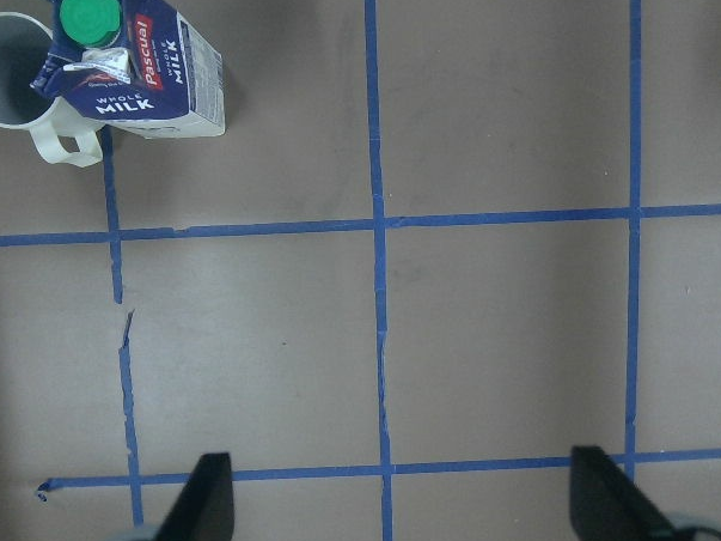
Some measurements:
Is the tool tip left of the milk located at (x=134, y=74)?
nope
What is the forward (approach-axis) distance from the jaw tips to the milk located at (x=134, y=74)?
0.176 meters
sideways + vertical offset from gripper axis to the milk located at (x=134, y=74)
0.140 meters to the left, then 0.146 meters up
